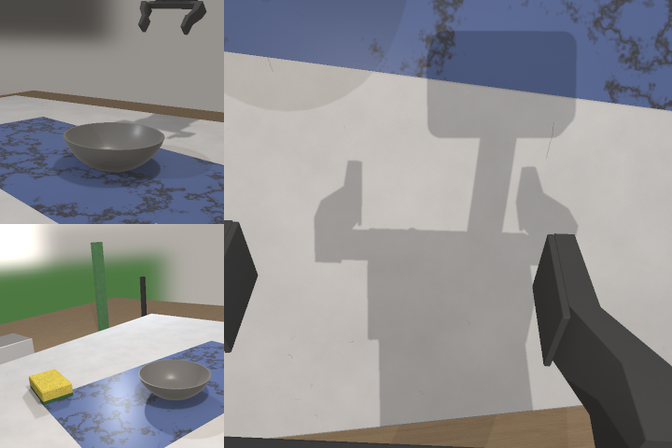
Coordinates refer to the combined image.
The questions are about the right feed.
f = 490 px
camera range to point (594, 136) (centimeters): 34
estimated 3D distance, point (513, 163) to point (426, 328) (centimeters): 13
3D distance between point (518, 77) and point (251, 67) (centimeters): 18
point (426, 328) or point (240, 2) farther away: point (426, 328)
